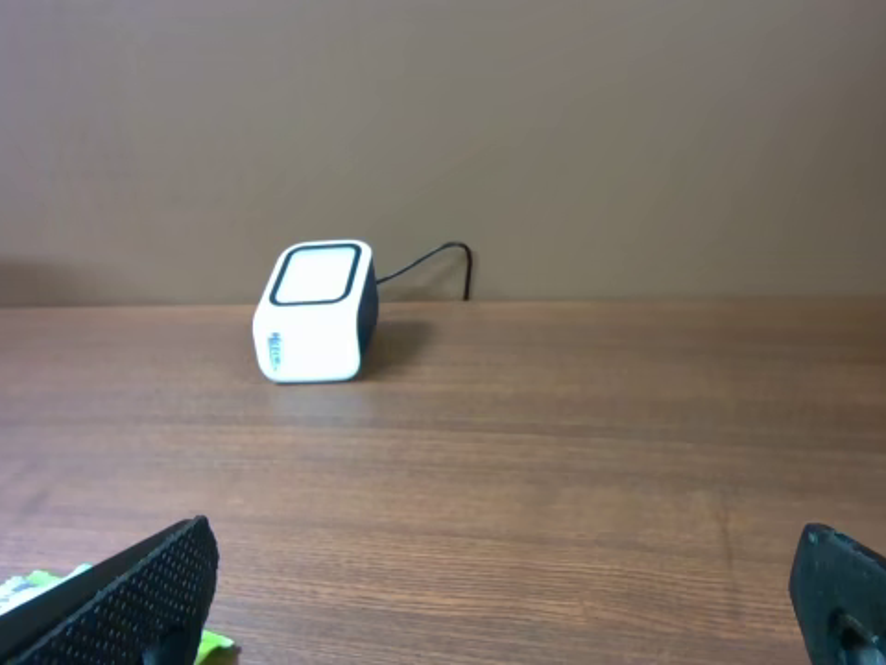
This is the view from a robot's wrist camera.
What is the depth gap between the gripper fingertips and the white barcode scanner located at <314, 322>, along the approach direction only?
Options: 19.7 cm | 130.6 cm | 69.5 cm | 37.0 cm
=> 37.0 cm
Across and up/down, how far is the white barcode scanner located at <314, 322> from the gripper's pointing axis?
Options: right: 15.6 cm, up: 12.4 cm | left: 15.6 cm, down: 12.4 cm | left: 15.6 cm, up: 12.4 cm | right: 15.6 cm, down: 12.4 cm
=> left: 15.6 cm, down: 12.4 cm
